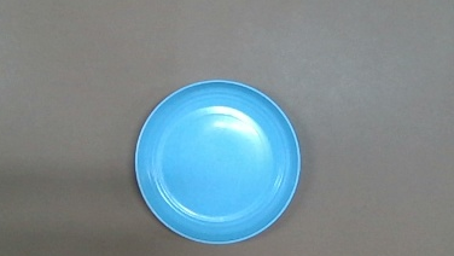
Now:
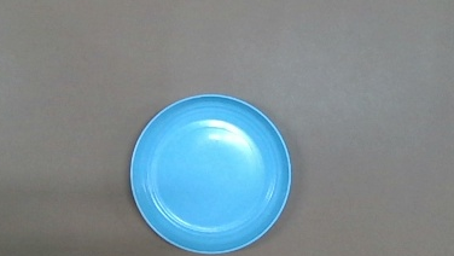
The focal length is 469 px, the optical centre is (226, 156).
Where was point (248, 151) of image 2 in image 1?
[256, 139]
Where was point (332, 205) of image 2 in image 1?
[341, 196]
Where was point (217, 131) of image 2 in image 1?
[225, 118]
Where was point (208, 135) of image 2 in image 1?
[215, 122]
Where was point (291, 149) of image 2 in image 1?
[300, 137]
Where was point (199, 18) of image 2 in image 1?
[208, 1]
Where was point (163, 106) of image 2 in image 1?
[169, 92]
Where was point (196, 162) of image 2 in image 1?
[202, 150]
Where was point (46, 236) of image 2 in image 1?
[48, 223]
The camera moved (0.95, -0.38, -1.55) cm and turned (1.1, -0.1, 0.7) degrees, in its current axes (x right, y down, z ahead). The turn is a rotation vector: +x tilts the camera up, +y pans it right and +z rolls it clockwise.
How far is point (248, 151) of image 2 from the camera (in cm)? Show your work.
Match in image 1: (256, 139)
Lens distortion: small
Without the rotation = (256, 139) rotated by (-1.1, 0.1, -0.7) degrees = (257, 148)
Parallax in x = 257 - 248 = 9 px, too small to triangulate
Estimated depth ≈ 58.8 cm
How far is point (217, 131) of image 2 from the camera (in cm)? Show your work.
Match in image 1: (225, 118)
Lens distortion: small
Without the rotation = (225, 118) rotated by (-1.1, 0.1, -0.7) degrees = (225, 127)
Parallax in x = 225 - 217 = 8 px, too small to triangulate
Estimated depth ≈ 58.6 cm
